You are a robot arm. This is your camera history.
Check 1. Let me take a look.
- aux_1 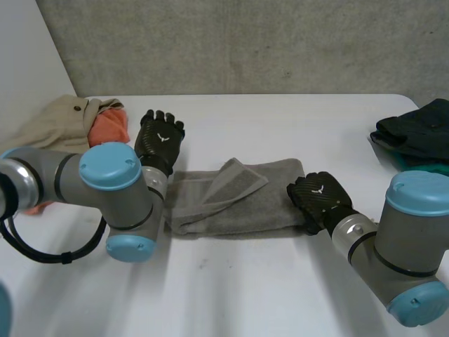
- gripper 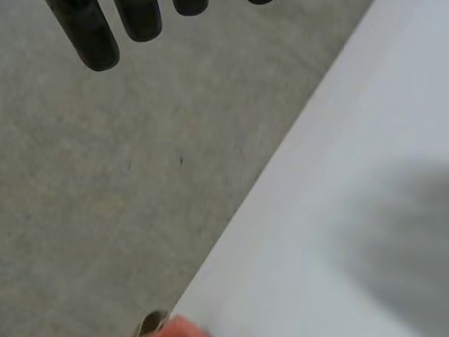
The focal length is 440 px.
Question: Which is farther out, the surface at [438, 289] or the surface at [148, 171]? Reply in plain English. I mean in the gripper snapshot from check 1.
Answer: Between the surface at [438, 289] and the surface at [148, 171], the one lying at greater depth is the surface at [148, 171].

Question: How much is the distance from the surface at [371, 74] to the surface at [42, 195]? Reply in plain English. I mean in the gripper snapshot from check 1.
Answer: distance from the surface at [371, 74] to the surface at [42, 195] is roughly 41.7 cm

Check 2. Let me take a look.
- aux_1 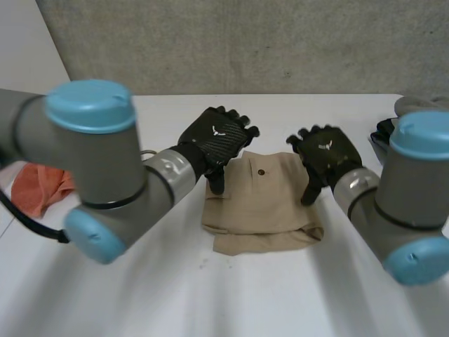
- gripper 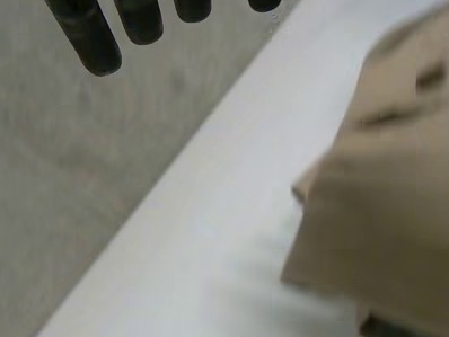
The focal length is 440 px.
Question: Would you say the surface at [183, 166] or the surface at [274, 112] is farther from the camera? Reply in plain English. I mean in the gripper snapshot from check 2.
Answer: Comparing how far the surface at [183, 166] and the surface at [274, 112] are from the camera, the farther is the surface at [183, 166].

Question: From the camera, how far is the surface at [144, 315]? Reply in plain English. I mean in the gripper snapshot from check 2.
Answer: The distance between the lens and the surface at [144, 315] is 40.5 cm.

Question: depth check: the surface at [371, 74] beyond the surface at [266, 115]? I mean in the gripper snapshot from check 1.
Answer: no

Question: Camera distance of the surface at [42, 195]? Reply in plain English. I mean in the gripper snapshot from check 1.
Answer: From where the picture was taken, the surface at [42, 195] is about 57.3 cm away.

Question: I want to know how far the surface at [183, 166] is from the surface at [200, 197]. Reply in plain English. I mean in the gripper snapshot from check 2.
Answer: From the surface at [183, 166] to the surface at [200, 197] it is 13.1 cm.

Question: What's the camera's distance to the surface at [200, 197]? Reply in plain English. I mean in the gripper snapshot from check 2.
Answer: Measured from the camera, the surface at [200, 197] is 49.7 cm away.

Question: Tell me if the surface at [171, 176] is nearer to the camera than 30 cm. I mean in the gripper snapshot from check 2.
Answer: no

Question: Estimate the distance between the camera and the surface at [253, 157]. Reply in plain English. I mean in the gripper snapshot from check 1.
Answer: From where the picture was taken, the surface at [253, 157] is about 60.0 cm away.

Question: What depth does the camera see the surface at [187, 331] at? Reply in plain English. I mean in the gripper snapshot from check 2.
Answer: The surface at [187, 331] sits 33.8 cm from the camera.

